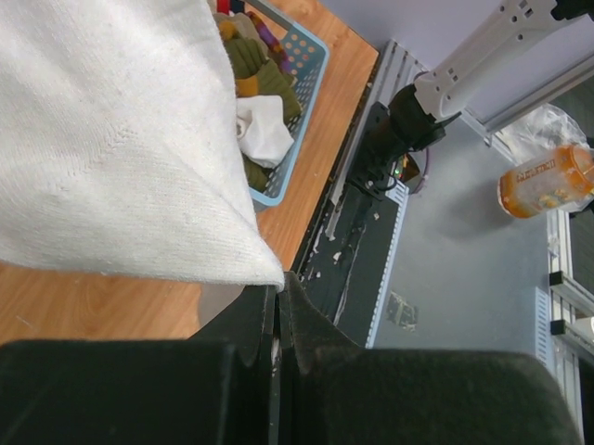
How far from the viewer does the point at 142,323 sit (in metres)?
0.39

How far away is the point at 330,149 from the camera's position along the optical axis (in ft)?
2.07

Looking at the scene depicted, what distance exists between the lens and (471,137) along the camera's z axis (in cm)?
87.5

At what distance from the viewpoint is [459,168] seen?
31.67 inches

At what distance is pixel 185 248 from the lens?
11.5 centimetres

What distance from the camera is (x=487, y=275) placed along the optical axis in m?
0.72

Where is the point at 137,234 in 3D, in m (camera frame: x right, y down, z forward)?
(-0.045, 0.003, 0.112)

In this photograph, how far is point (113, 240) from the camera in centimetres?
11.1

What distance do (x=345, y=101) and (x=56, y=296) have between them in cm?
53.2

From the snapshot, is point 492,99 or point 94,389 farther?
point 492,99

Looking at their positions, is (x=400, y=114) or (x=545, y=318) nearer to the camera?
(x=400, y=114)

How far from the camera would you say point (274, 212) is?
0.53 meters

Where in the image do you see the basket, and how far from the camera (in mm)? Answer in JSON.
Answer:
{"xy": [299, 103], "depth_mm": 514}

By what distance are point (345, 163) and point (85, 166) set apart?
1.801 ft

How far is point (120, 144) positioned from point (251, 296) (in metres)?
0.06

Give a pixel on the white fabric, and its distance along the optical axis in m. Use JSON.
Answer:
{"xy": [63, 139], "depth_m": 0.107}

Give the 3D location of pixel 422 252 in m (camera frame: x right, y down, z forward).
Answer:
(0.201, 0.049, 0.653)

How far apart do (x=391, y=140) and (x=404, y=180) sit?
9.4cm

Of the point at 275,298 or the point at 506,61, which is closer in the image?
the point at 275,298
